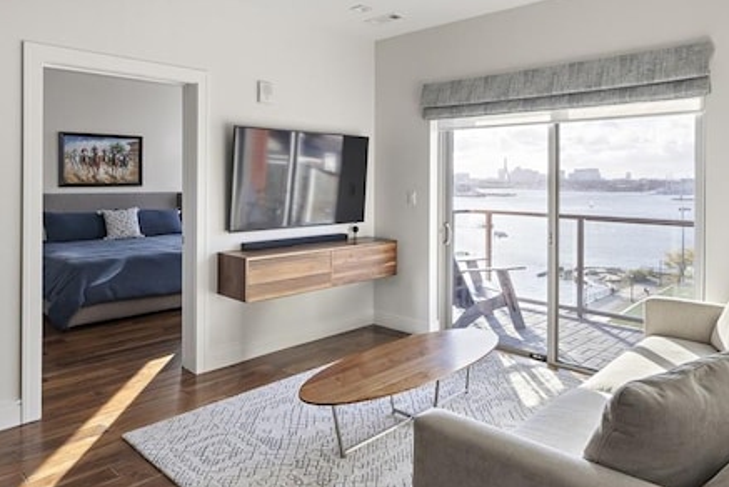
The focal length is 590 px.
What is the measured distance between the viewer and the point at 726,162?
3.30 meters

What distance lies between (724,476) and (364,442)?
6.53 feet

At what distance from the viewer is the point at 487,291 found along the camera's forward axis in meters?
4.80

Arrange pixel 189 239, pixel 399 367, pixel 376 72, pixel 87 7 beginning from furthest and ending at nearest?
pixel 376 72, pixel 189 239, pixel 87 7, pixel 399 367

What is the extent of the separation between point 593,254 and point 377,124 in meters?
2.24

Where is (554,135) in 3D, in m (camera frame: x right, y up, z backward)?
(1.35, 0.76, -4.13)

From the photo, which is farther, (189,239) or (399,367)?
(189,239)

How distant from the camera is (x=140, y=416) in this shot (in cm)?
345

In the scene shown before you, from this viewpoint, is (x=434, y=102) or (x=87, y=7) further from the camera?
(x=434, y=102)

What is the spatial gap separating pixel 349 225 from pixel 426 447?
370 centimetres

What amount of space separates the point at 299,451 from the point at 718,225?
2.69 m

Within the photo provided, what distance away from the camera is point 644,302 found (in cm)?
362

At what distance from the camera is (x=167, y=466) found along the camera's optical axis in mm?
2804

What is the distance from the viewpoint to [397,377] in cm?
289

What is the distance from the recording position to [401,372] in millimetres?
2963

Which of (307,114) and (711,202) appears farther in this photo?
(307,114)

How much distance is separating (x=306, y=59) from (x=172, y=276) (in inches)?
101

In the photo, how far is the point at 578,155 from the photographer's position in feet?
13.3

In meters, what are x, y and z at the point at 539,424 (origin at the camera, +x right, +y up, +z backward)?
(0.65, -0.67, -2.13)

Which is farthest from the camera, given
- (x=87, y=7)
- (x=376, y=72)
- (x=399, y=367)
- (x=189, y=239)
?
(x=376, y=72)

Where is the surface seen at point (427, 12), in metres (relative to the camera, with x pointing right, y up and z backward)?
(0.48, 1.70, -4.42)

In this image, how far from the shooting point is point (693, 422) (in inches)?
49.0

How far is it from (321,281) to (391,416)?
1.51 m
